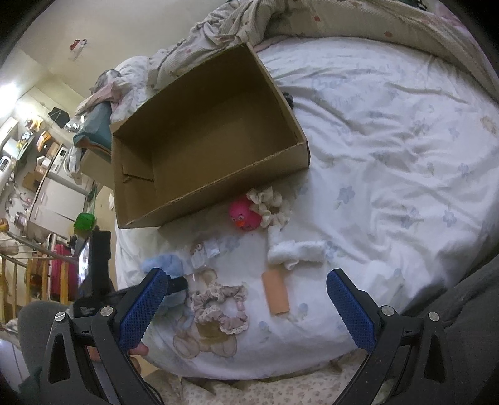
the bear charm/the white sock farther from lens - The bear charm.
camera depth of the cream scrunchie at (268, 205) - 230 mm.
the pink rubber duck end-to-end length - 45 mm.
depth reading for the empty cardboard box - 312 mm.
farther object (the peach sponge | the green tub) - The green tub.
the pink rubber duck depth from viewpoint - 229 mm.
